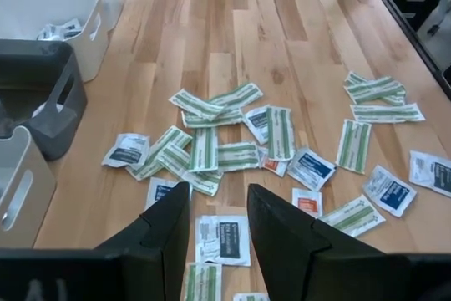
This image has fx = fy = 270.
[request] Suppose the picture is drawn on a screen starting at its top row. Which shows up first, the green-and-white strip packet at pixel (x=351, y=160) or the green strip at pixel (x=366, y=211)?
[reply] the green-and-white strip packet
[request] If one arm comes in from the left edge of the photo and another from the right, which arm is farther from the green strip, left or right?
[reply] left
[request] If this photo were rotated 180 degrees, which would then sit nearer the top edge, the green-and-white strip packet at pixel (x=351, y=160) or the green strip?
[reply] the green strip
